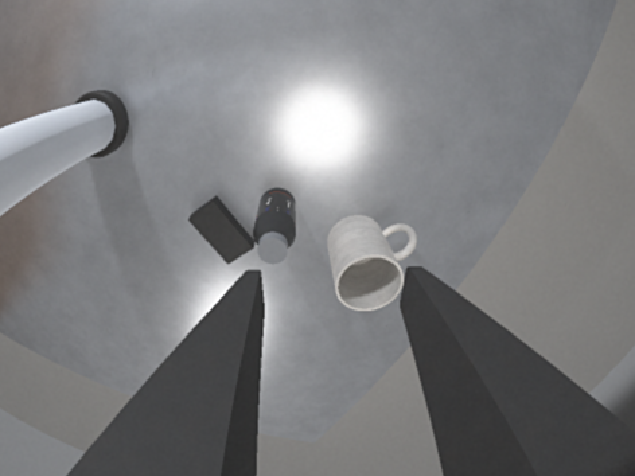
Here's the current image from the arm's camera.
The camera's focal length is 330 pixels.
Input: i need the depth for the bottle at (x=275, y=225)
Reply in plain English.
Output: The camera is 337 millimetres from the bottle at (x=275, y=225).
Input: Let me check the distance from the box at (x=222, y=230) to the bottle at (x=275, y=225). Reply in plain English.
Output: Roughly 117 millimetres in a straight line.
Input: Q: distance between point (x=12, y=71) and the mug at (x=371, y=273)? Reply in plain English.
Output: About 626 millimetres.
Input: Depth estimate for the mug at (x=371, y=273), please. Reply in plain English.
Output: The camera is 451 millimetres from the mug at (x=371, y=273).
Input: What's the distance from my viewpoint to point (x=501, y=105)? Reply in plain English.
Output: That's 377 millimetres.
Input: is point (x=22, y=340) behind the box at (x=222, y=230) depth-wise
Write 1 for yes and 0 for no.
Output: 1
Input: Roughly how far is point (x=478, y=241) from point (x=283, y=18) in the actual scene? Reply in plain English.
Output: I'd say 425 millimetres.
